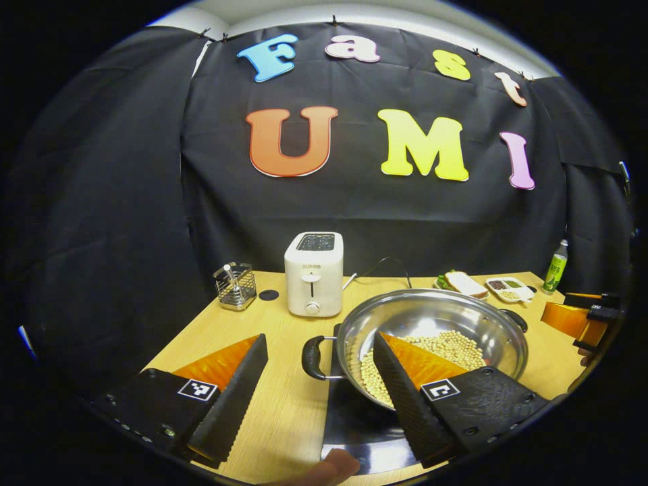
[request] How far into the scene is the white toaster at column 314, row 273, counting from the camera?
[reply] 39.4 centimeters
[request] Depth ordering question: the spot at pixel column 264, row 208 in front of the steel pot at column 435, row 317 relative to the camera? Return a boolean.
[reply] false
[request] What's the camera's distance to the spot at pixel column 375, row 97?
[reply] 58.1 centimeters
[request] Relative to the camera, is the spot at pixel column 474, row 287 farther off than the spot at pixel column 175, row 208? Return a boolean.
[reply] false
